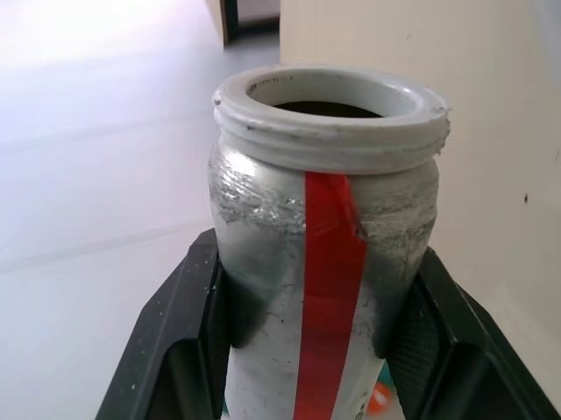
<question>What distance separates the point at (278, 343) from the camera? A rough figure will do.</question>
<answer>Roughly 7 centimeters.</answer>
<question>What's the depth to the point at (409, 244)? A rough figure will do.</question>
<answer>Maybe 6 centimeters.</answer>
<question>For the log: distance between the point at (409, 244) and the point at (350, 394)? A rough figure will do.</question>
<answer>~4 centimeters</answer>
